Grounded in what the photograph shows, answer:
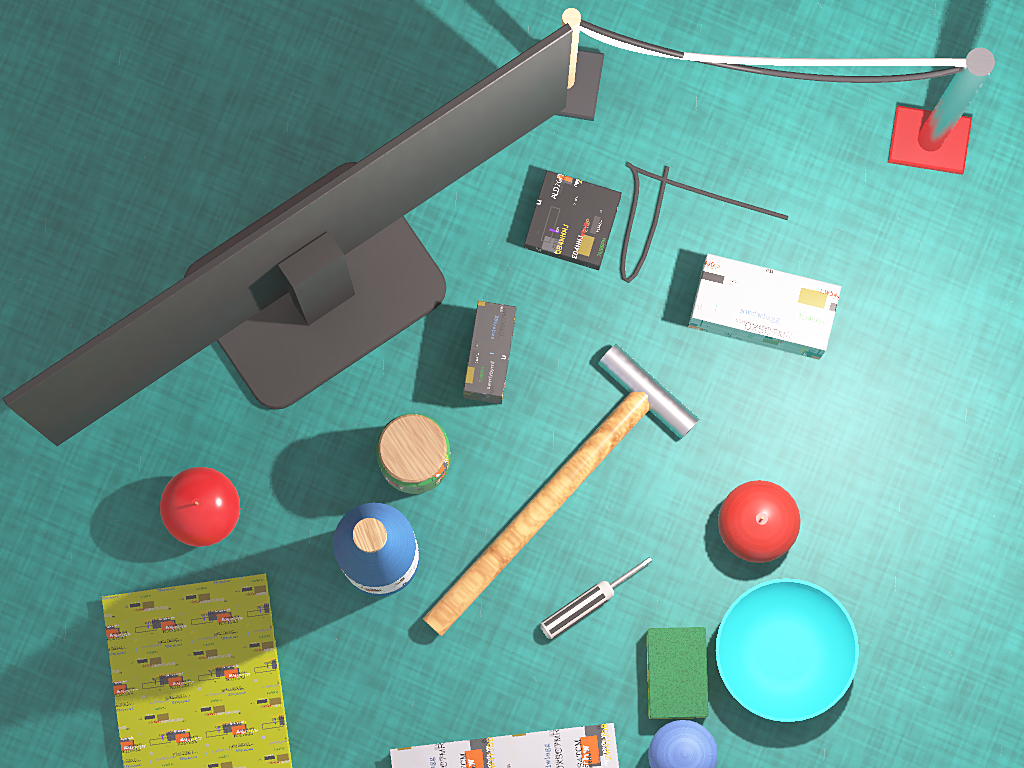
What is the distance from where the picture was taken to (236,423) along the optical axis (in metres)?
3.636

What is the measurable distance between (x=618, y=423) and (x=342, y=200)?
1.510 feet

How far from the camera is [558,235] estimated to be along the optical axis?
142.82 inches

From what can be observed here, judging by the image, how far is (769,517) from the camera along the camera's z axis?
3.554 meters

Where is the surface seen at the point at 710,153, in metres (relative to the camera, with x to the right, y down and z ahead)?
(0.195, -0.227, 3.667)

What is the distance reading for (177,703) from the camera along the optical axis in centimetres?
359.3

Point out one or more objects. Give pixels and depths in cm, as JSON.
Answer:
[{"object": "bottle", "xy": [376, 549], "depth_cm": 332.1}]

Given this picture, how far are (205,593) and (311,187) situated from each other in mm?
411

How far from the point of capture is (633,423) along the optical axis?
3.617 metres

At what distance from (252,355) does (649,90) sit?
470 mm

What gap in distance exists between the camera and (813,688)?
141.66 inches

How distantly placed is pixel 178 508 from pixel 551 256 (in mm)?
443

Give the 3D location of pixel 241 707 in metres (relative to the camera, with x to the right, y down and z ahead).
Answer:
(-0.261, 0.312, 3.593)

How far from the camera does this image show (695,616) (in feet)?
11.863

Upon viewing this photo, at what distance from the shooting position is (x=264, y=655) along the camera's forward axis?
359.8 cm
